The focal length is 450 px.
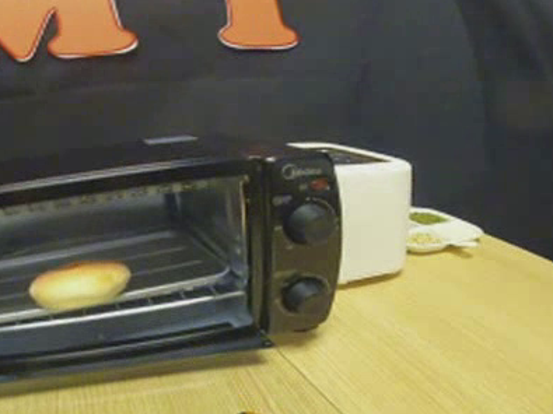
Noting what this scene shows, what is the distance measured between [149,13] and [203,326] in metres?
0.642

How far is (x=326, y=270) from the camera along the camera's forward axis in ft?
1.131

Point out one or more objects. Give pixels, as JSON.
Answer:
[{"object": "boxy black metal toaster oven", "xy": [90, 255]}]

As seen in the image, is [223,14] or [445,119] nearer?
[223,14]

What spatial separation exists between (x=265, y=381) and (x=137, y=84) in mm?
619

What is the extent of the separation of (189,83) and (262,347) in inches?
23.59

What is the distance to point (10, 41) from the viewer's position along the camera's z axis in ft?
2.037

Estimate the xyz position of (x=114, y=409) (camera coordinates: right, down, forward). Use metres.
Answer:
(-0.106, 0.164, 0.273)

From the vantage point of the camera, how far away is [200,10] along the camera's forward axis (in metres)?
0.747

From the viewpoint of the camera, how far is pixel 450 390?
30.3cm

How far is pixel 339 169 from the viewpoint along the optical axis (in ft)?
1.465

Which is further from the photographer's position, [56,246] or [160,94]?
[160,94]

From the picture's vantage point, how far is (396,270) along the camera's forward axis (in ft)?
1.657

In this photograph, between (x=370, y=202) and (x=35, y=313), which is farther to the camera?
(x=370, y=202)

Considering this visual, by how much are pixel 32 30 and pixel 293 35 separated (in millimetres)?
482

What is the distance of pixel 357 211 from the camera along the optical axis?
0.458 m

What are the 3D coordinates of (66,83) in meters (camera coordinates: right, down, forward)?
(-0.338, -0.254, 0.684)

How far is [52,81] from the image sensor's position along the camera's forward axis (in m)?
0.673
